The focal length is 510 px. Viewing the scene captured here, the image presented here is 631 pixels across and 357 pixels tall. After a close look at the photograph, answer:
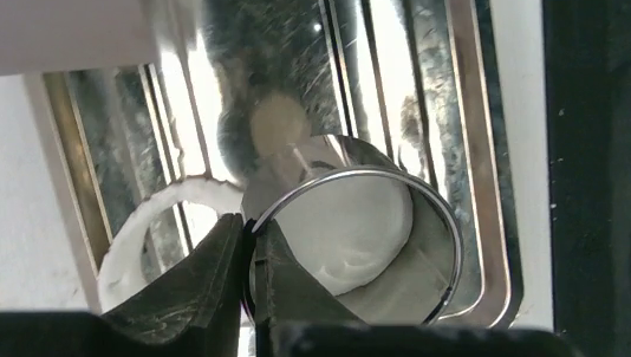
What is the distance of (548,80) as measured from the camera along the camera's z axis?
0.31m

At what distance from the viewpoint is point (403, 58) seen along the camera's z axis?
29.8 cm

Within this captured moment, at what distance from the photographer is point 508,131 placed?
12.40 inches

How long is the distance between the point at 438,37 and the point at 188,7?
14.3cm

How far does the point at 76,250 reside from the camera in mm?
295

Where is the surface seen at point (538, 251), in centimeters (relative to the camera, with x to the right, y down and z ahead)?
(13.8, 4.5, 33.4)

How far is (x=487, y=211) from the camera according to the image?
0.32 m

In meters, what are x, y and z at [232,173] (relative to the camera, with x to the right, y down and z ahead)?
(-0.050, -0.003, 0.299)

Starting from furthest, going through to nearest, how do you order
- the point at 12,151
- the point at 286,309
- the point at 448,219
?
the point at 12,151 > the point at 448,219 > the point at 286,309

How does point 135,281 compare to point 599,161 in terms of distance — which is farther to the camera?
point 599,161

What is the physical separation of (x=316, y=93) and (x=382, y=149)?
0.169 feet

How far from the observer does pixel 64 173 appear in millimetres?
282

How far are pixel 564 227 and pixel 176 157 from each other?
0.24 m

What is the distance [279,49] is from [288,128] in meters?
0.04

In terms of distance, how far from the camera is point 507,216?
0.32 metres

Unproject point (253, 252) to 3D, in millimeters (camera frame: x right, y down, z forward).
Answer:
(-16, 19, 129)

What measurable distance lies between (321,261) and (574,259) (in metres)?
0.24

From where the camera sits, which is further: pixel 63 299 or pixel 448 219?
pixel 63 299

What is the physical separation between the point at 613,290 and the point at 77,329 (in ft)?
1.24

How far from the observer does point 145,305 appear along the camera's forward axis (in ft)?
0.26

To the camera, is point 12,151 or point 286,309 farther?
point 12,151

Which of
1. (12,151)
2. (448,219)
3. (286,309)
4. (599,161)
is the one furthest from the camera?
(599,161)

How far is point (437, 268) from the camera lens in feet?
0.49
